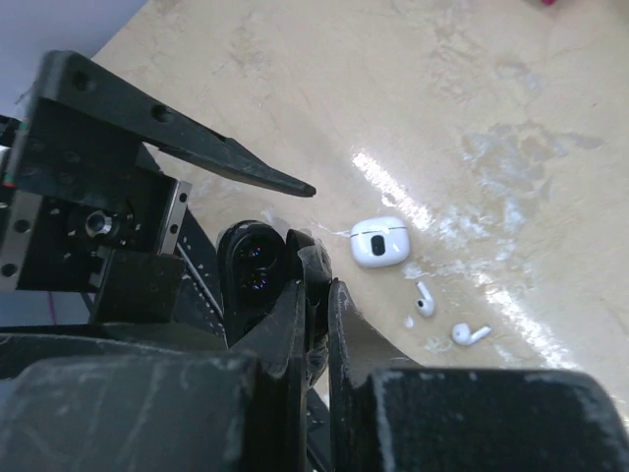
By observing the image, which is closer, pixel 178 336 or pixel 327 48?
pixel 178 336

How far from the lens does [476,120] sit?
37.0 cm

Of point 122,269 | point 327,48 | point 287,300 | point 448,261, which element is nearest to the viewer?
point 287,300

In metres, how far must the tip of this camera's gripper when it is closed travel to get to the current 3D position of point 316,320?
0.017

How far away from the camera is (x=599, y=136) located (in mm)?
333

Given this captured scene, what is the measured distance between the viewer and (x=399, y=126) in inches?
15.47

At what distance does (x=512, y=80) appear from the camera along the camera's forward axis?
36.8cm

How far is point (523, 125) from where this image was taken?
0.355 meters

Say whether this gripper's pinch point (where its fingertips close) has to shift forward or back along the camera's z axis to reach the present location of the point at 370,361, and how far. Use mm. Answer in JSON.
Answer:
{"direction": "back", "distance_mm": 75}

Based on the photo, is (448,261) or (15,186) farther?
(448,261)

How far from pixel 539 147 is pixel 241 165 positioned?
29.0 centimetres

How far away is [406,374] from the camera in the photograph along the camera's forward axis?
0.109 ft

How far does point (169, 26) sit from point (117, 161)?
0.449 meters

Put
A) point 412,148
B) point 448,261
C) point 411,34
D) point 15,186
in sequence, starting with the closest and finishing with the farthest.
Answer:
point 15,186, point 448,261, point 412,148, point 411,34

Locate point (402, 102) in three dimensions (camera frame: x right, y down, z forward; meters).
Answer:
(0.083, -0.144, 0.398)

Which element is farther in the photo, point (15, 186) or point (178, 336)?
point (178, 336)

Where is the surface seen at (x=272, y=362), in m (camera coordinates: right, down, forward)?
(-0.009, 0.023, 0.073)

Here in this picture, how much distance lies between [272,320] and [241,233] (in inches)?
2.13

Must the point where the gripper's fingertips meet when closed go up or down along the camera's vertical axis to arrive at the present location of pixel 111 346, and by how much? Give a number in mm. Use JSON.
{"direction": "down", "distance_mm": 30}

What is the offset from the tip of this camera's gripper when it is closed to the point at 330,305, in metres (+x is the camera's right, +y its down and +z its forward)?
(0.004, 0.001, -0.036)

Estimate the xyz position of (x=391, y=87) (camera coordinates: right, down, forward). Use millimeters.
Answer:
(73, -163, 406)

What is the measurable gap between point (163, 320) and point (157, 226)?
0.055 m

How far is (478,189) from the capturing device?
0.354m

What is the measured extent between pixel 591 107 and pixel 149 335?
395 mm

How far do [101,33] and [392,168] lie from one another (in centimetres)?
52.2

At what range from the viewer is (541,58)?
364 millimetres

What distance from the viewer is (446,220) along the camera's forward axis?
1.171 ft
